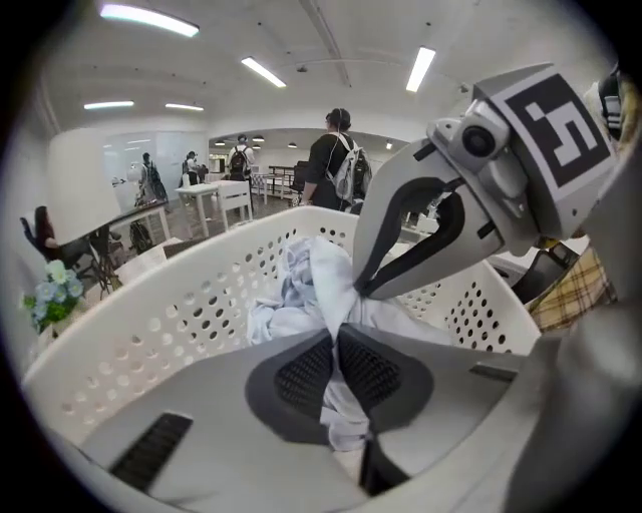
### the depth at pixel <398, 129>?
about 113.3 inches

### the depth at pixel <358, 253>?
about 3.9 inches

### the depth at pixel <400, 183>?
about 3.1 inches

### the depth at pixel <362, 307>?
about 4.6 inches

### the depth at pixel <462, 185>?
about 2.5 inches

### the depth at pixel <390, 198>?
about 3.3 inches

